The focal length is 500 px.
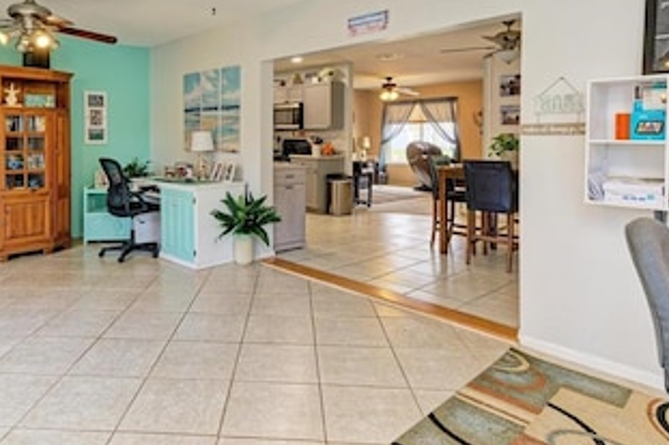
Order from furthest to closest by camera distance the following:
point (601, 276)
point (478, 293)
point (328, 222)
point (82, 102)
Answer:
point (328, 222), point (82, 102), point (478, 293), point (601, 276)

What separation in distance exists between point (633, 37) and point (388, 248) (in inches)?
140

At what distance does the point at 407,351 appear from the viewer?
3.30 metres

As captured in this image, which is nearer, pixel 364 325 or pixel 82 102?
pixel 364 325

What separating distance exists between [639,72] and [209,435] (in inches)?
109

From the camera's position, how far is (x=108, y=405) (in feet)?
8.05

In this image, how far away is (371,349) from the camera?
329 cm

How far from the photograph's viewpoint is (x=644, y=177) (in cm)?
296

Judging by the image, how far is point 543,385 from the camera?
3.01 m

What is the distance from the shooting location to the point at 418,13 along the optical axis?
3.56m

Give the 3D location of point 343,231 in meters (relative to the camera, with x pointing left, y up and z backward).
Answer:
(-0.03, -0.05, -6.91)

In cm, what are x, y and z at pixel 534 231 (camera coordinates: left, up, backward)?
(-117, 0, -336)

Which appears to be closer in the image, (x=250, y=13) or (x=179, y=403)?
(x=179, y=403)

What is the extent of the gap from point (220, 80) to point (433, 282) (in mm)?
2946

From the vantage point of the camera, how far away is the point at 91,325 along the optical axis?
334 centimetres

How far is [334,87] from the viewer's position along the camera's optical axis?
8127 mm

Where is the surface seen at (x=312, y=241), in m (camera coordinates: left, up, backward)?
(0.33, -0.18, -6.18)

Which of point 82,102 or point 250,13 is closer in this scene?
point 250,13

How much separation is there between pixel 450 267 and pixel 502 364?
2.05 metres

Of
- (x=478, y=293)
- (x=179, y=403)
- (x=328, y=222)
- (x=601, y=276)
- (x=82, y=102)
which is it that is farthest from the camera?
(x=328, y=222)

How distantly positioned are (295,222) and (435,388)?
125 inches

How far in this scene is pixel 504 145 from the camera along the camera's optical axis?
5.81 metres

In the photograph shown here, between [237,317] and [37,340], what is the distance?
132cm
